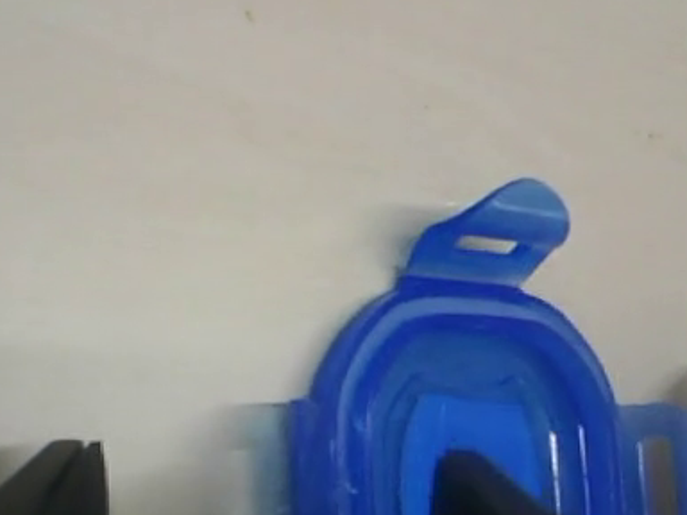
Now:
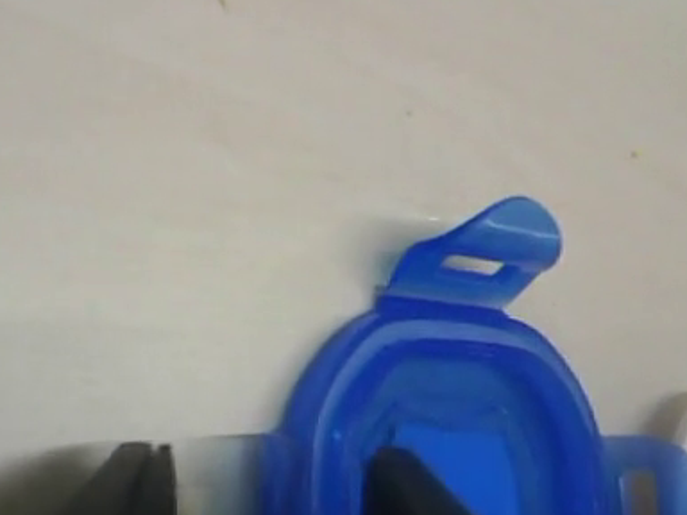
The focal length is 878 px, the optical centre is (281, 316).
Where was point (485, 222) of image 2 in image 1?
[494, 204]
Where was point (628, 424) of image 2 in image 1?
[645, 393]
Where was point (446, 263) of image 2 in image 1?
[460, 244]
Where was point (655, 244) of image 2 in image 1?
[671, 221]
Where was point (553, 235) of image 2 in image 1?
[561, 213]
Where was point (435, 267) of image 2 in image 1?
[450, 247]
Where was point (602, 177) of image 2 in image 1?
[615, 160]
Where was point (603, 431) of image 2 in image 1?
[620, 400]
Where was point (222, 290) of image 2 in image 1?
[252, 274]
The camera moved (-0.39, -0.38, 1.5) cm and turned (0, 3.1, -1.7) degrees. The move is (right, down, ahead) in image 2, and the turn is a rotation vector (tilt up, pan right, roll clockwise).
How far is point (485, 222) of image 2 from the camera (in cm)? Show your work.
Same point in image 1: (494, 204)
Lens distortion: small
Without the rotation = (494, 204) rotated by (0, -3.1, 1.7) degrees = (447, 211)
Disparity in x = 447 - 485 = -38 px
Pixels from centre = 447 - 281 = 166 px
Depth = (focal length × move right - pixels from centre × move ahead) / disparity = (878 × (-0.39) - 166 × 1.5) / (-38) = (-342.42 - 249) / (-38) = -591.42 / (-38) = 15.6 cm
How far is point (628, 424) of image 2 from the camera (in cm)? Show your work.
Same point in image 1: (645, 393)
Lens distortion: small
Without the rotation = (645, 393) rotated by (0, -3.1, 1.7) degrees = (588, 401)
Disparity in x = 588 - 628 = -40 px
Pixels from centre = 588 - 281 = 307 px
Depth = (focal length × move right - pixels from centre × move ahead) / disparity = (878 × (-0.39) - 307 × 1.5) / (-40) = (-342.42 - 460.5) / (-40) = -802.92 / (-40) = 20.1 cm
